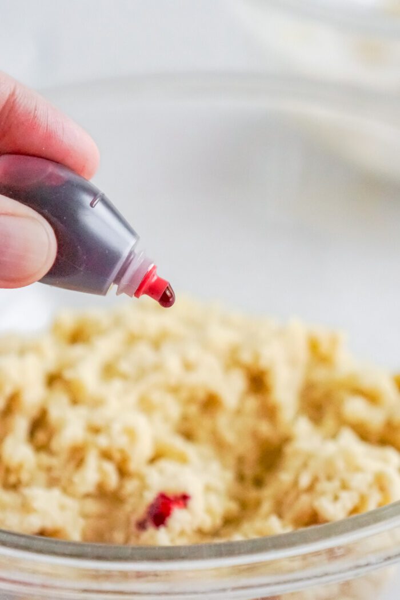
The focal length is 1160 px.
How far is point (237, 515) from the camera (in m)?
0.314
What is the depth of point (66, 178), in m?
0.259
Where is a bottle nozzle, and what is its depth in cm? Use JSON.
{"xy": [156, 288], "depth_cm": 26.0}
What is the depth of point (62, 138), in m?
0.278
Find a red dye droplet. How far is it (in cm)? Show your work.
Location: (162, 510)
Edge pixels: (137, 528), (188, 494)
Size in the image = sqrt((188 - 137)**2 + (528 - 494)**2) = 61 px
True size ~ 1.5 cm
Depth = focal length * true size / size in the image = 1160 * 1.5 / 61 = 28.5 cm
